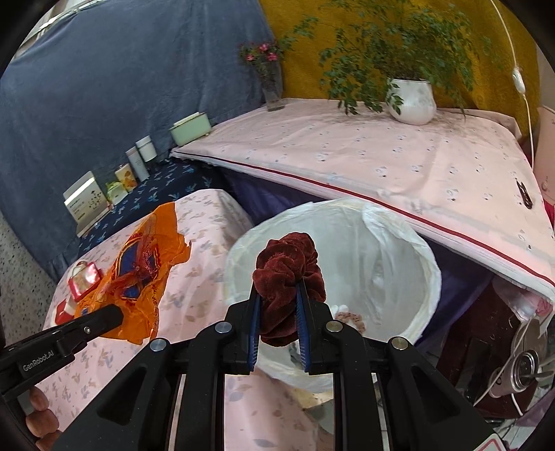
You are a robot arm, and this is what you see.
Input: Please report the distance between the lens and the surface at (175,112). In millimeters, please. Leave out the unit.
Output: 913
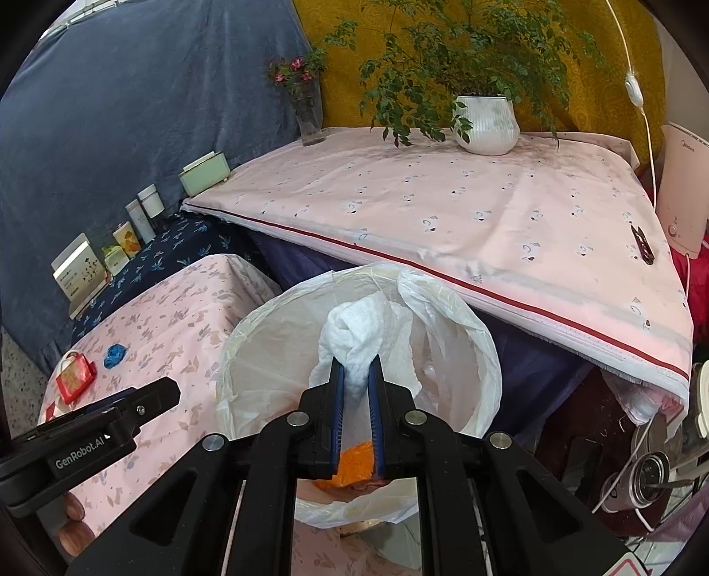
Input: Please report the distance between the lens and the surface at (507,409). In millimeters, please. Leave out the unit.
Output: 537
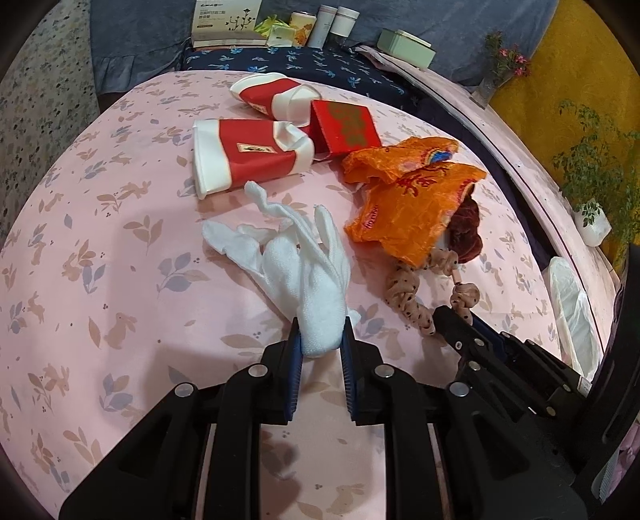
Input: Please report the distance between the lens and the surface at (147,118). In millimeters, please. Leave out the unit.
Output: 205
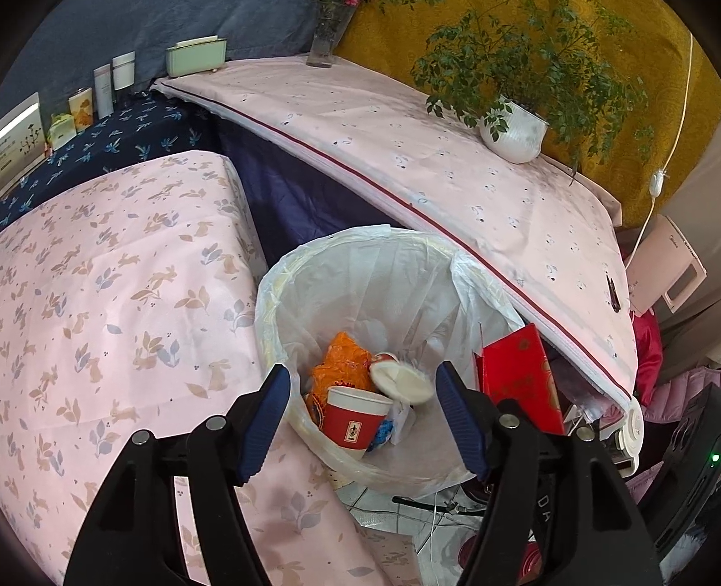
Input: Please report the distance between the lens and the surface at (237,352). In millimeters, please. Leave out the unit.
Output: 195
